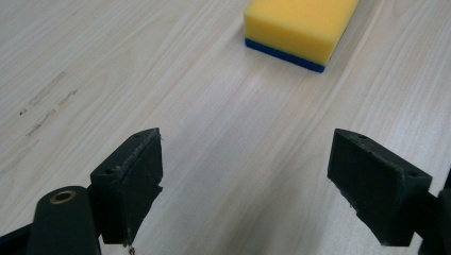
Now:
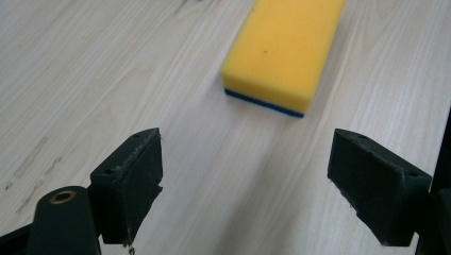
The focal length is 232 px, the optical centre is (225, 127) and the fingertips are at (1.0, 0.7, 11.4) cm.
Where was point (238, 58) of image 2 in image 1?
[263, 3]
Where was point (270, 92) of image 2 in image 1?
[292, 37]
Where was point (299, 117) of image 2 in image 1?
[318, 72]
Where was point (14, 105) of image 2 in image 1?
[39, 42]
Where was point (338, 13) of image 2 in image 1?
out of view
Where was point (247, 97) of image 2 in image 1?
[267, 47]
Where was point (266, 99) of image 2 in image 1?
[287, 48]
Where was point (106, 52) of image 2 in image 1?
[133, 3]
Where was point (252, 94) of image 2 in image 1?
[273, 41]
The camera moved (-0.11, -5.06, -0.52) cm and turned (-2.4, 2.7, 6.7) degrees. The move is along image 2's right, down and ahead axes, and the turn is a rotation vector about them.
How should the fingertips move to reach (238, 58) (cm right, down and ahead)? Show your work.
In image 1: (263, 3)
Lens distortion: small
Without the rotation = (263, 3) rotated by (2.4, -2.7, -6.7) degrees = (237, -12)
Disparity in y = -12 - 58 = -70 px
Pixels from centre = -12 - 127 = -139 px
Depth = (focal length * move down - pixels from centre * move ahead) / disparity = (232 * (-5.06) - (-139) * (-0.52)) / (-70) = (-1173.92 - 72.28) / (-70) = -1246.2 / (-70) = 17.8 cm
Right of the camera = (x - centre x) * depth / focal length = (238 - 225) * 17.8 / 232 = 1.0 cm
Down from the camera = (y - centre y) * depth / focal length = (58 - 127) * 17.8 / 232 = -5.3 cm
From the fingertips = (right, down, depth) - fingertips = (1.0, -5.3, 17.8) - (1.0, 0.7, 11.4) = (0.0, -6.0, 6.4) cm
Between the fingers? no
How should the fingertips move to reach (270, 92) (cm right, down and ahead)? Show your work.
In image 1: (292, 37)
Lens distortion: small
Without the rotation = (292, 37) rotated by (2.4, -2.7, -6.7) degrees = (270, 20)
Disparity in y = 20 - 92 = -72 px
Pixels from centre = 20 - 127 = -107 px
Depth = (focal length * move down - pixels from centre * move ahead) / disparity = (232 * (-5.06) - (-107) * (-0.52)) / (-72) = (-1173.92 - 55.64) / (-72) = -1229.56 / (-72) = 17.1 cm
Right of the camera = (x - centre x) * depth / focal length = (270 - 225) * 17.1 / 232 = 3.3 cm
Down from the camera = (y - centre y) * depth / focal length = (92 - 127) * 17.1 / 232 = -2.6 cm
From the fingertips = (right, down, depth) - fingertips = (3.3, -2.6, 17.1) - (1.0, 0.7, 11.4) = (2.3, -3.3, 5.7) cm
Between the fingers? no
